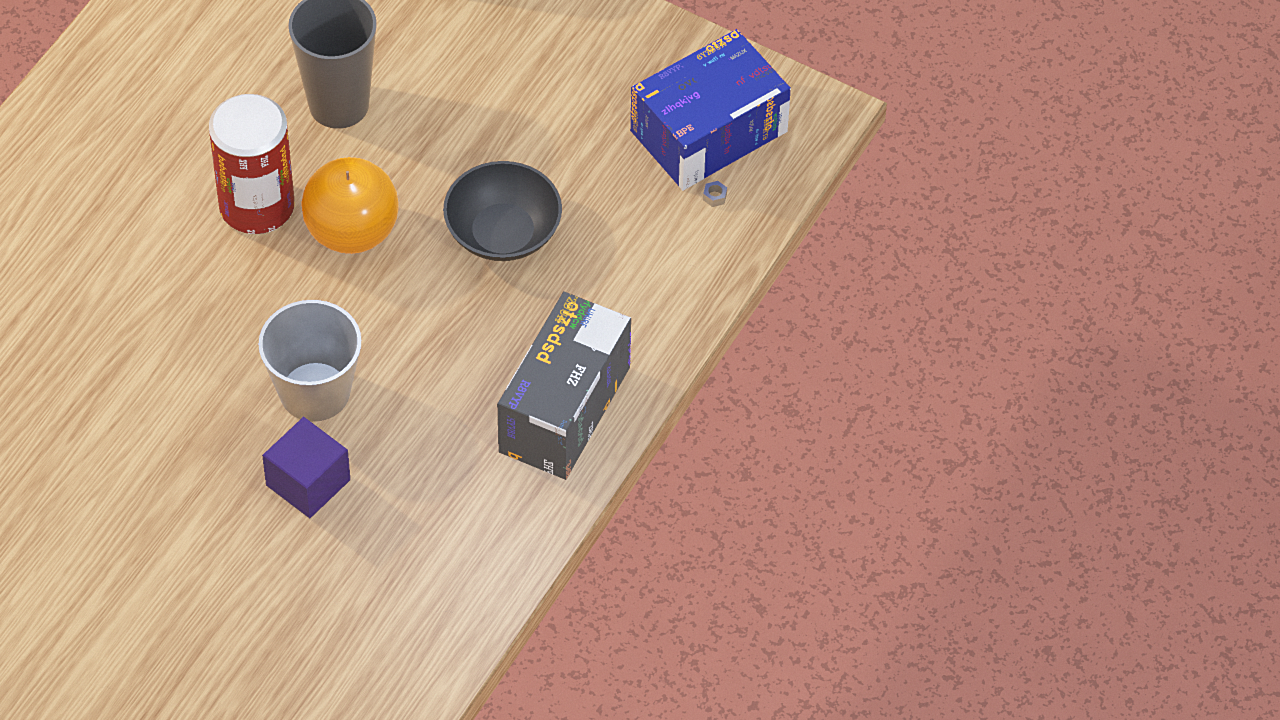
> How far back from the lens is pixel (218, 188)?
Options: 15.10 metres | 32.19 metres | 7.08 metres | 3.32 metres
3.32 metres
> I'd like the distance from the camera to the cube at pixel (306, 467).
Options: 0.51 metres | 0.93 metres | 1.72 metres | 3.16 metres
3.16 metres
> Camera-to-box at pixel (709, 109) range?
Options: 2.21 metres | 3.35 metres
3.35 metres
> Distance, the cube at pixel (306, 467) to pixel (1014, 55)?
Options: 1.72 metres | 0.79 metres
1.72 metres
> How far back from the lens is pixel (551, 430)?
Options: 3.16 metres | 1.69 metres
3.16 metres
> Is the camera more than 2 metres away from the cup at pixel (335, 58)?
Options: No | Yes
Yes
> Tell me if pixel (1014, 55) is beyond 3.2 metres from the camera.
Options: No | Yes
Yes
